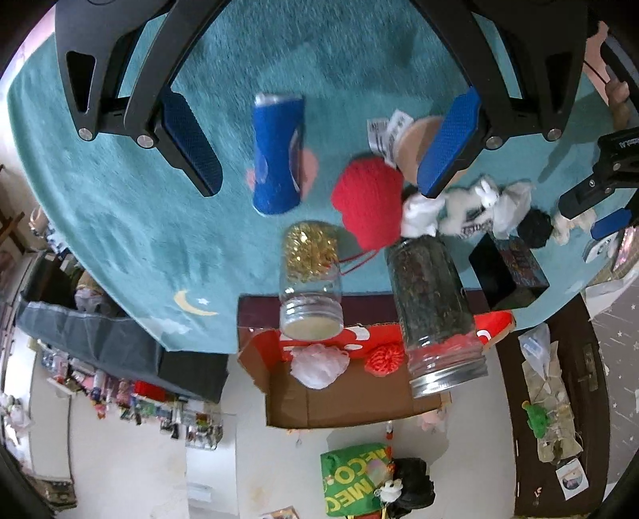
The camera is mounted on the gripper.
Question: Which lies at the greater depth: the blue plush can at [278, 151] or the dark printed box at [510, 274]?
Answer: dark printed box

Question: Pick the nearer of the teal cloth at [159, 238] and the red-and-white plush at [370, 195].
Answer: red-and-white plush

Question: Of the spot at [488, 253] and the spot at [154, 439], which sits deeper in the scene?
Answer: spot at [154, 439]

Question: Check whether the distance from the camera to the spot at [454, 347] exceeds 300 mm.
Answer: No

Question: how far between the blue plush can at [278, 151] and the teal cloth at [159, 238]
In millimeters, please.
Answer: 140

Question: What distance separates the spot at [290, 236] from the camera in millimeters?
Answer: 183

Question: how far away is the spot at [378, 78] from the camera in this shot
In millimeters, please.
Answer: 100

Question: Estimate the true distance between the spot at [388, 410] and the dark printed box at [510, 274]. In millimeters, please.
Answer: 370

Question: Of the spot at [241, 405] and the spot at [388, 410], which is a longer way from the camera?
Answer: spot at [241, 405]

